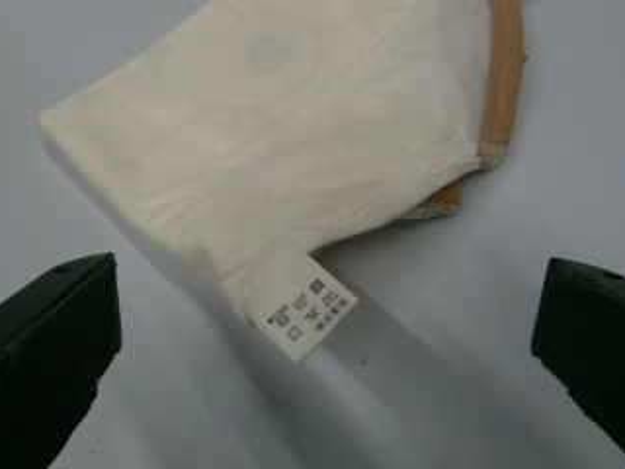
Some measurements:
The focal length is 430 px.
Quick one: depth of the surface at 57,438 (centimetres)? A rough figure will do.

It's roughly 6 centimetres from the lens.

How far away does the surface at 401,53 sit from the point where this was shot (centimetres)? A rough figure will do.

16 centimetres.

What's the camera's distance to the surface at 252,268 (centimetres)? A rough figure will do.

Approximately 11 centimetres.

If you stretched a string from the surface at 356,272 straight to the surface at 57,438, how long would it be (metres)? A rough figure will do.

Estimated: 0.09 metres.

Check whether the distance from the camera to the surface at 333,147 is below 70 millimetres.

nope

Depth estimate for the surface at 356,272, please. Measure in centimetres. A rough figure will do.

Roughly 13 centimetres from the viewpoint.

